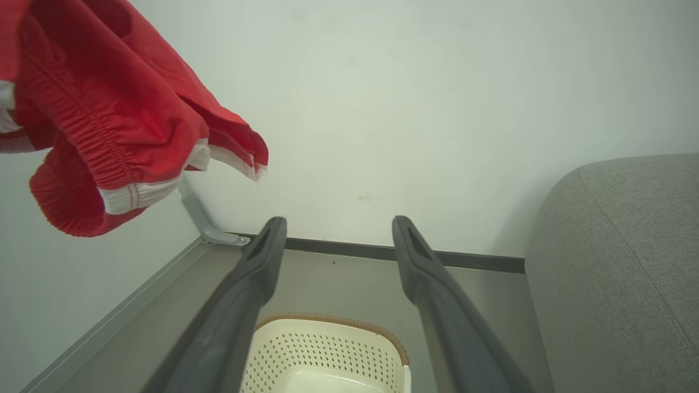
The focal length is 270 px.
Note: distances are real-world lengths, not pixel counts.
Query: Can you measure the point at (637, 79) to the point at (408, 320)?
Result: 59.2 cm or so.
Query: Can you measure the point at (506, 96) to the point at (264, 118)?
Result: 52.9 cm or so.
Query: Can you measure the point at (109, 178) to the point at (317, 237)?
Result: 72.0 cm or so.
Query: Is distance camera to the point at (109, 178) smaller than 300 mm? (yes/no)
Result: Yes.
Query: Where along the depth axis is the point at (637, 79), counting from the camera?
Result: Depth: 38.7 cm.
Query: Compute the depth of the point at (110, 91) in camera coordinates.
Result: 12.8 cm.
